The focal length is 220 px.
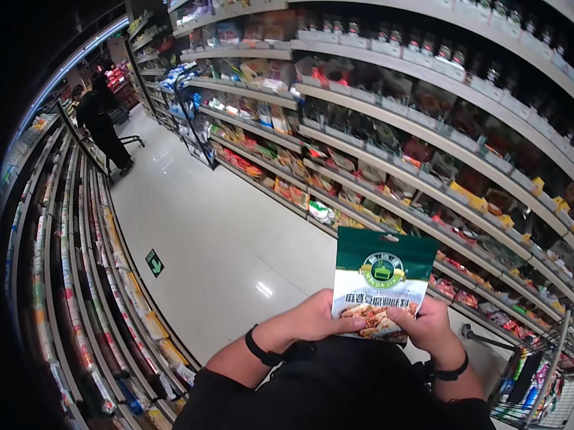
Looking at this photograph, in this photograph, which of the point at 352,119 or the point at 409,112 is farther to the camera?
the point at 352,119

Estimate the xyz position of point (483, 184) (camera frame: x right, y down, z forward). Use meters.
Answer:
(0.698, -0.122, 0.555)

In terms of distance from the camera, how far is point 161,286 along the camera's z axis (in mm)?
1616

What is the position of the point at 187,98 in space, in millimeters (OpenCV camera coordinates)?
(-947, -1019, 1633)

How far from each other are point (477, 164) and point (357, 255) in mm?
586

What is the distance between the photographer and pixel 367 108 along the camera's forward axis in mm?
673

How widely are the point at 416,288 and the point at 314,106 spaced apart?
934mm

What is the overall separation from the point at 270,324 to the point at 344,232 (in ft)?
0.58

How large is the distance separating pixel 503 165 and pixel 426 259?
55.8 cm

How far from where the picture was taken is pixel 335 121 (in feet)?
2.98

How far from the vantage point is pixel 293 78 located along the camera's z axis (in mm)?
919

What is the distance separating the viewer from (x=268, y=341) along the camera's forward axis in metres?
0.29

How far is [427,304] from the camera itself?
23.2 centimetres

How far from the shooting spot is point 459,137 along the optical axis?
49.0 centimetres

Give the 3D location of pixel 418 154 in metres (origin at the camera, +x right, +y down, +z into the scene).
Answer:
(0.484, -0.240, 0.700)

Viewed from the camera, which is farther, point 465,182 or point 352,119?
point 352,119

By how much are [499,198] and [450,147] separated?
301 millimetres

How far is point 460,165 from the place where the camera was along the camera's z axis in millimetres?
577

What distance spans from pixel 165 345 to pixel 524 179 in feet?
6.63

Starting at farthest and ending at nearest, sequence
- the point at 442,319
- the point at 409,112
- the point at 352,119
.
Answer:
the point at 352,119 > the point at 409,112 > the point at 442,319

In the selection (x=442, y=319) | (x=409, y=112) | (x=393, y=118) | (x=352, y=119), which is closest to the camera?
(x=442, y=319)

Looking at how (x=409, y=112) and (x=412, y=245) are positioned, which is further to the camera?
(x=409, y=112)

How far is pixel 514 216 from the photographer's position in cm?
57.7
